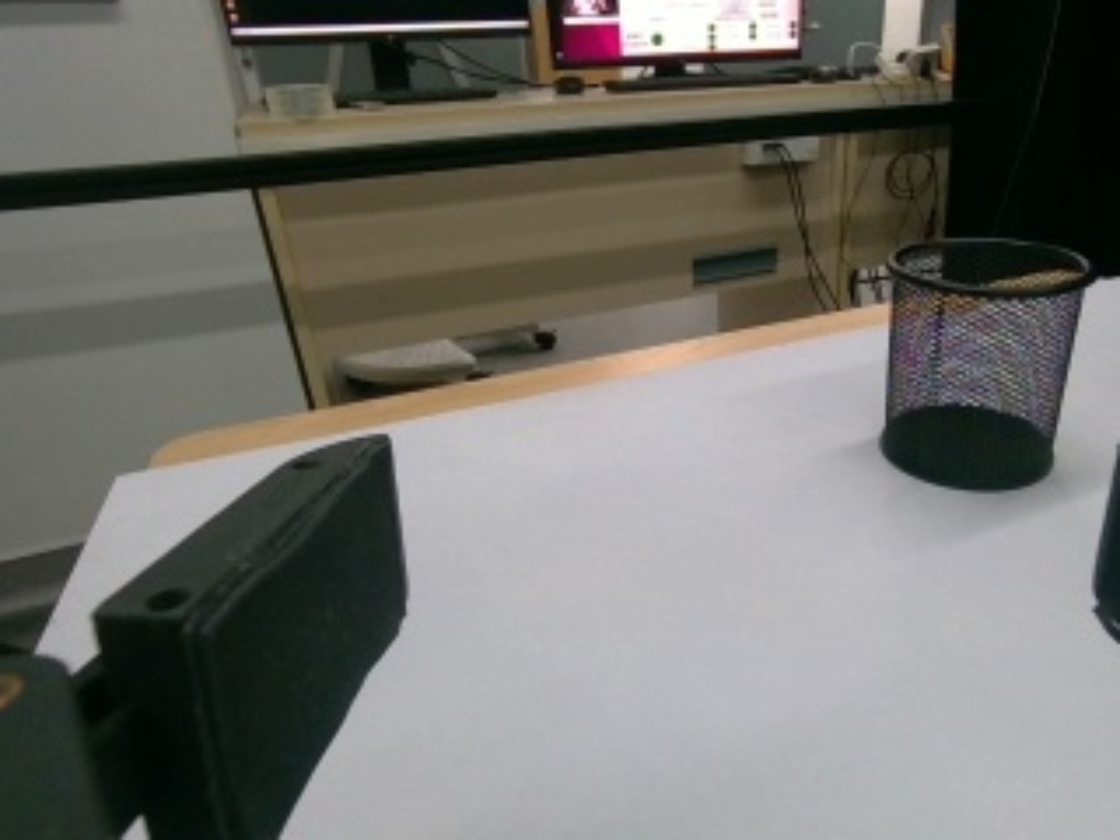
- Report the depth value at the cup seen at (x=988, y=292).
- 31.2 cm
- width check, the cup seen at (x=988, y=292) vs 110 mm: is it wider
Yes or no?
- no
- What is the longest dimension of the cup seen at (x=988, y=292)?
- 12.4 cm
